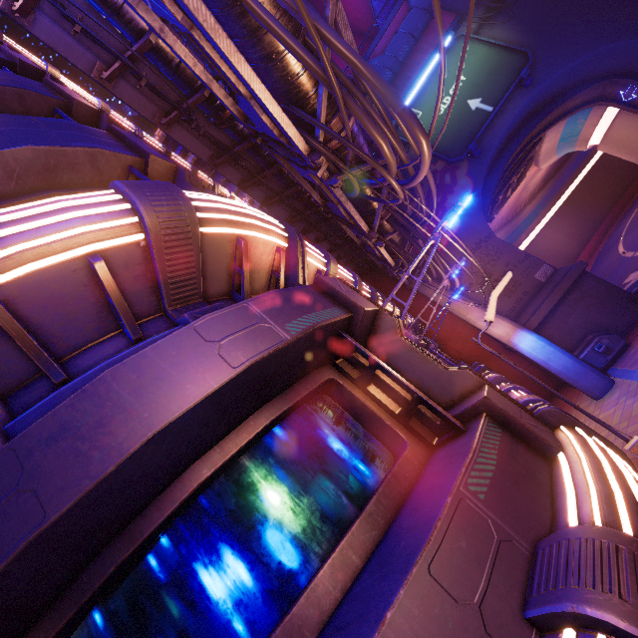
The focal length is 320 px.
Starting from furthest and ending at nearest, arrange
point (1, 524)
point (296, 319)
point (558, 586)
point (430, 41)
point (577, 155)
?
point (577, 155)
point (430, 41)
point (296, 319)
point (1, 524)
point (558, 586)

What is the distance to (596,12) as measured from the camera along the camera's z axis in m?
19.1

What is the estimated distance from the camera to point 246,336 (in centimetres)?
277

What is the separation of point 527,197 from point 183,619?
59133mm

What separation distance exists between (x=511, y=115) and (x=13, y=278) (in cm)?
2654

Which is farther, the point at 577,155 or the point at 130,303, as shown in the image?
the point at 577,155

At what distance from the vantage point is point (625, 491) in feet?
7.29

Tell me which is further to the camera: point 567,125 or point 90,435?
point 567,125

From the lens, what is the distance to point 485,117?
20469 millimetres

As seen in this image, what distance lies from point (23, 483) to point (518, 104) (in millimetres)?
27709

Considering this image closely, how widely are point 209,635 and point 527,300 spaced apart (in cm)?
2186

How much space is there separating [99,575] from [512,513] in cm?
286

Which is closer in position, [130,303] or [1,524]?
[1,524]

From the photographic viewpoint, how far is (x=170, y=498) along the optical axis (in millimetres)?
2381

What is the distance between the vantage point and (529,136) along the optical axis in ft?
77.2

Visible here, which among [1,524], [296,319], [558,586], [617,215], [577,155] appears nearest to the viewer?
[558,586]

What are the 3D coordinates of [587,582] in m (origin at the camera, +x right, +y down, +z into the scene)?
(1.35, 1.32, 1.60)

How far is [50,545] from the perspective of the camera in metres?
1.93

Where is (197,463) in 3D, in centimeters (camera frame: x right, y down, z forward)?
(-96, 114, 252)

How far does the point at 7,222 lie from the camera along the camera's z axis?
251 cm

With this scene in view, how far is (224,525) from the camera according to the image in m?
2.45

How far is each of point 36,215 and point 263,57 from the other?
474 cm

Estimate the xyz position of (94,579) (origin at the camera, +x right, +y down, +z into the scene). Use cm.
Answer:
(-153, 177, 217)
